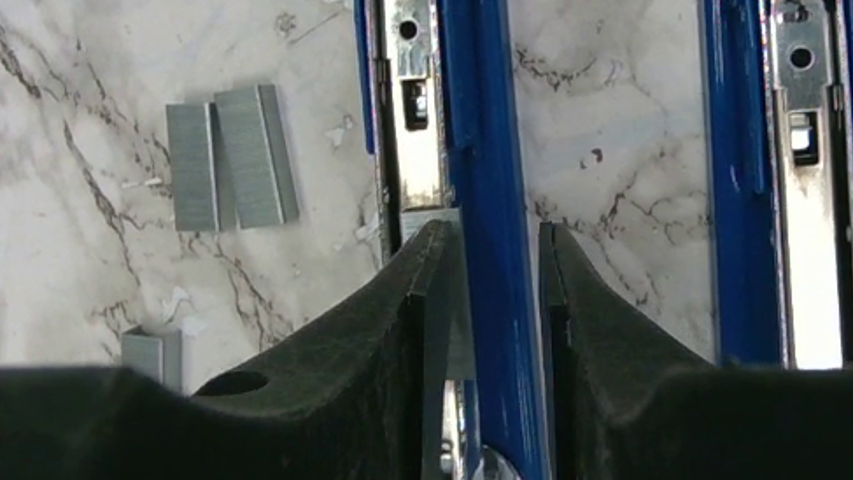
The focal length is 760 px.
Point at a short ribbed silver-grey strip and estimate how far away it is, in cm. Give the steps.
Pixel: (251, 127)
Opposite edges: (242, 88), (270, 225)
Size in the image = √((270 - 242)² + (225 - 88)²) = 140 px
Physical size ≈ 3.5 cm
Depth = focal length · physical size / size in the image = 760 · 3.5 / 140 = 19.0 cm
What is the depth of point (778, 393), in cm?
3.3
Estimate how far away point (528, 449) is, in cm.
18.1
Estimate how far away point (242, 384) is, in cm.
7.3
